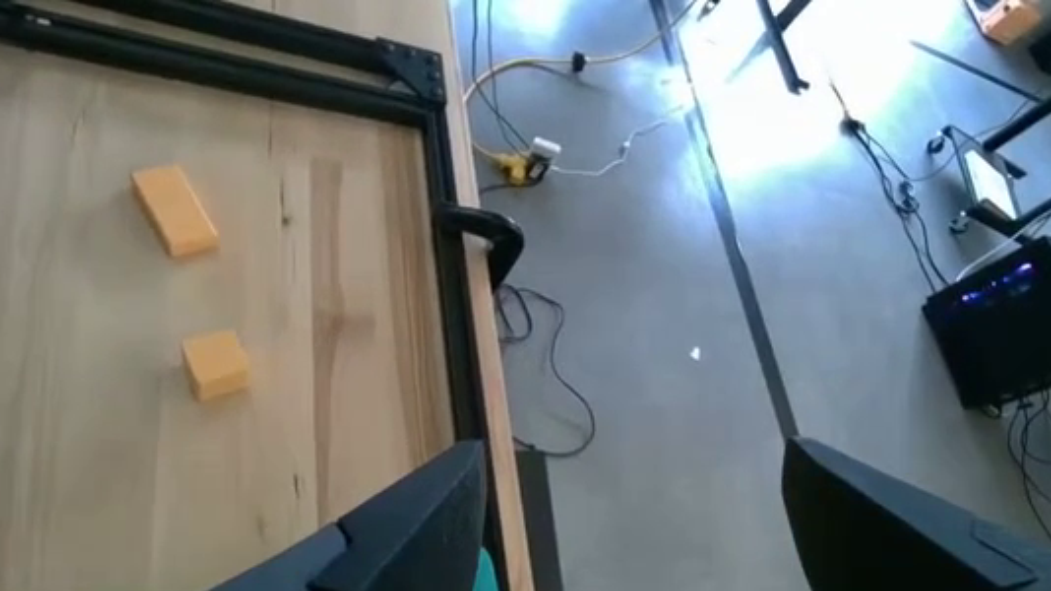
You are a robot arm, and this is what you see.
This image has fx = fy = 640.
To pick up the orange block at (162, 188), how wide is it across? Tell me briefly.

About 3.1 cm across.

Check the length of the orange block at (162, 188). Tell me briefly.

Somewhere around 6.5 cm.

